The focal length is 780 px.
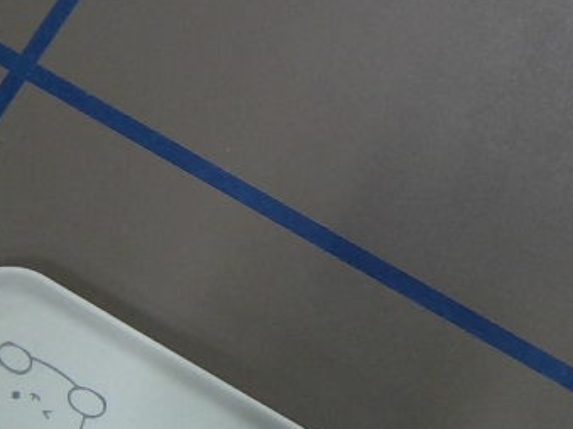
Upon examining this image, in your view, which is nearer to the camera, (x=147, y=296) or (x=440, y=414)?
(x=440, y=414)

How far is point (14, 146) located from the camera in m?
0.407

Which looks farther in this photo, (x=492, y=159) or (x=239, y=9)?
(x=239, y=9)

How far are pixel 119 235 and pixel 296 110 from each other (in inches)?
4.20

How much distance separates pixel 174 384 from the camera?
0.373m

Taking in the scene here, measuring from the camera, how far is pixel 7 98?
0.413m

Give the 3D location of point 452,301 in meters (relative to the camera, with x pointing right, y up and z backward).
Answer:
(0.079, -0.042, -0.367)

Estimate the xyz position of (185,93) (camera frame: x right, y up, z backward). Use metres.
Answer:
(-0.050, 0.060, -0.402)

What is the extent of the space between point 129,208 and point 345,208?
0.107 metres

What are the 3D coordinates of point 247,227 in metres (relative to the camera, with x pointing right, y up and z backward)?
(-0.019, -0.006, -0.385)

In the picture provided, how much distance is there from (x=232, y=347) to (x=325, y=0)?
0.591ft

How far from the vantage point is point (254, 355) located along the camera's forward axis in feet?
1.225

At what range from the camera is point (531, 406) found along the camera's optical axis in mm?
353

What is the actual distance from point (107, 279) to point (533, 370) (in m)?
0.209

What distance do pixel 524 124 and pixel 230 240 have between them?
0.156 m

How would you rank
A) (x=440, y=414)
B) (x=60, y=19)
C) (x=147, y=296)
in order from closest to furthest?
(x=440, y=414)
(x=147, y=296)
(x=60, y=19)

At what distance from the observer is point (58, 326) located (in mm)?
385

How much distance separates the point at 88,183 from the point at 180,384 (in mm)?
110

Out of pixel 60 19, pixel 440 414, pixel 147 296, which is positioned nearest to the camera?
pixel 440 414

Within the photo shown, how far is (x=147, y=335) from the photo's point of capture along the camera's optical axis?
1.250 feet

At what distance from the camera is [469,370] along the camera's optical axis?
360 millimetres

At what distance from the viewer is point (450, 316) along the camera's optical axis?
0.366m

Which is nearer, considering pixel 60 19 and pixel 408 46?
pixel 408 46
